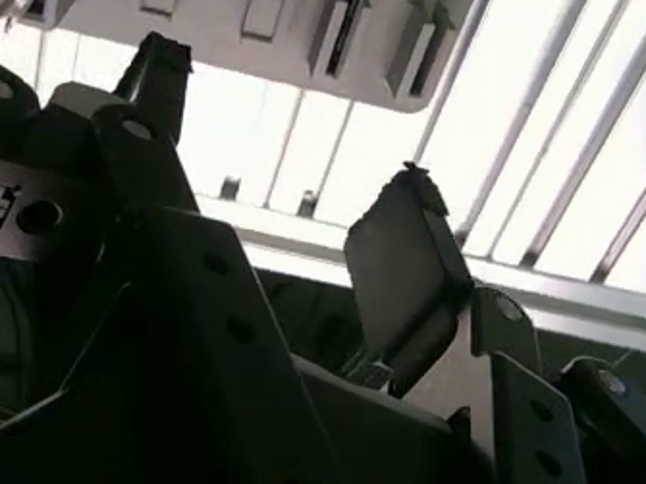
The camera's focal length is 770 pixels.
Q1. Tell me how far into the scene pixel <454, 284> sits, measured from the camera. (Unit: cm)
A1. Roughly 12.9cm.

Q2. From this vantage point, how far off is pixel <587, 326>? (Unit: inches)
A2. Looks like 17.3in.

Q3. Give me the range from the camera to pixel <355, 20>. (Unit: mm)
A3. I'd estimate 294mm.

